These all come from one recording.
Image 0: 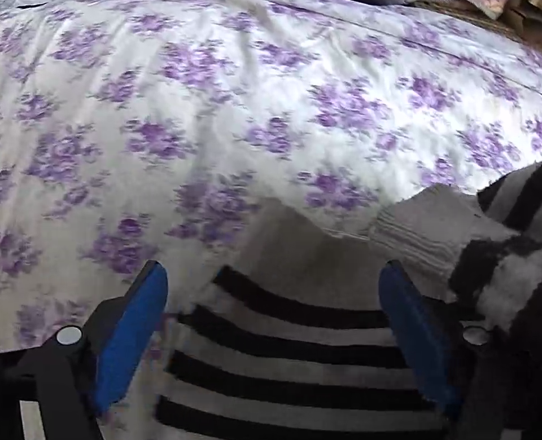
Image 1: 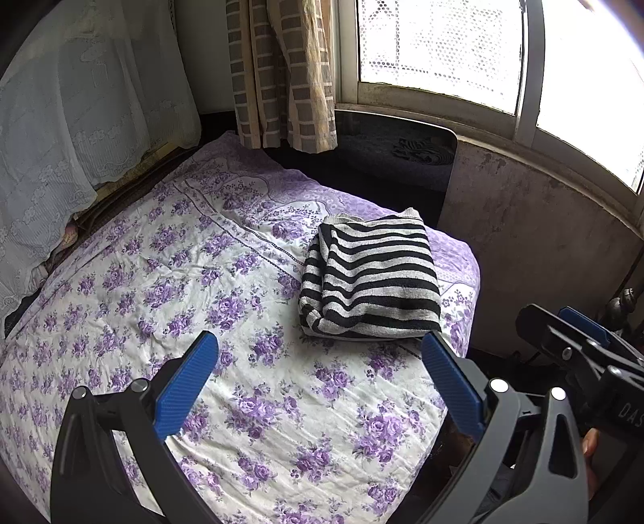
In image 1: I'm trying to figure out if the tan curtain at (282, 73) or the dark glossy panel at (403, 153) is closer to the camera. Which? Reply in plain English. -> Looks like the tan curtain.
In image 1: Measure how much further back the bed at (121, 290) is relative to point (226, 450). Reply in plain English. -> It's 16 cm farther away.
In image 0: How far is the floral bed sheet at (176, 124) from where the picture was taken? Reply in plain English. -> The floral bed sheet at (176, 124) sits about 29 cm away.
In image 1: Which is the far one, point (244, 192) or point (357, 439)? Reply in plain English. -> That would be point (244, 192).
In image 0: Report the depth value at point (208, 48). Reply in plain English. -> The camera is 32 cm from point (208, 48).
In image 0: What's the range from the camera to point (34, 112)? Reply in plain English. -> About 28 cm.
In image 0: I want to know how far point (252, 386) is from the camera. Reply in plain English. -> Depth: 18 cm.
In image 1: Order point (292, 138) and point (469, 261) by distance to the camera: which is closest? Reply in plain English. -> The nearer one is point (469, 261).
